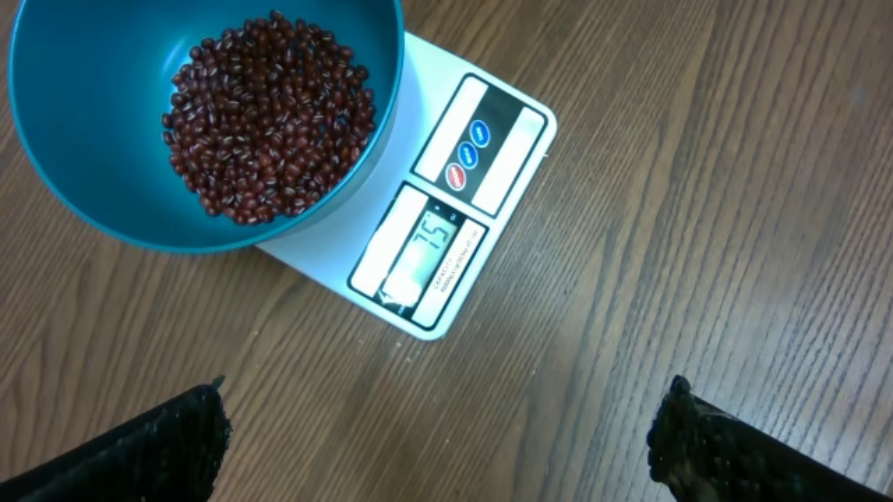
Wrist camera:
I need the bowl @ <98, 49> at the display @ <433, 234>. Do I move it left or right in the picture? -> right
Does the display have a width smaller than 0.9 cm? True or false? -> False.
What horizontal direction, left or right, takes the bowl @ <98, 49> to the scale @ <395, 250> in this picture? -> right
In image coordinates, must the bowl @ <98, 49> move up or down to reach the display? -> down
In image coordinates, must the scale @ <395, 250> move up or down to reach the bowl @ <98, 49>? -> up
